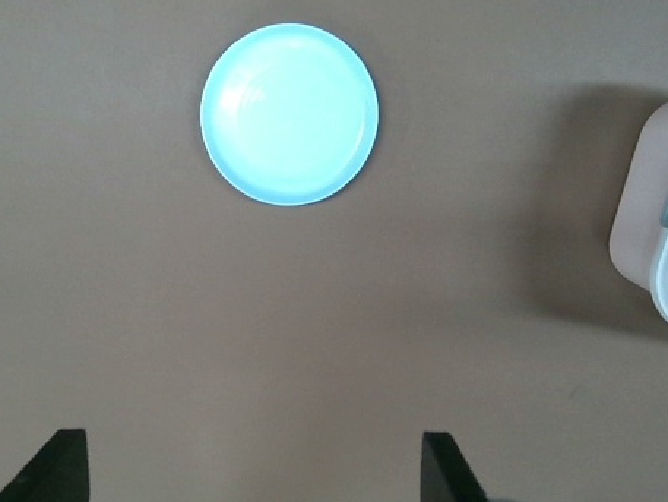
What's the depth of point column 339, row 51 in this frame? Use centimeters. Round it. ~58 cm
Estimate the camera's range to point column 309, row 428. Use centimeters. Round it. ~67 cm
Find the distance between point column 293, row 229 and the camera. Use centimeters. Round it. ~63 cm
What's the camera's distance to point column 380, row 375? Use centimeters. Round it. ~66 cm
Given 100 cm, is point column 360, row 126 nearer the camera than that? yes
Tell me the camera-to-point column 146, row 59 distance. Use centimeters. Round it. ~59 cm
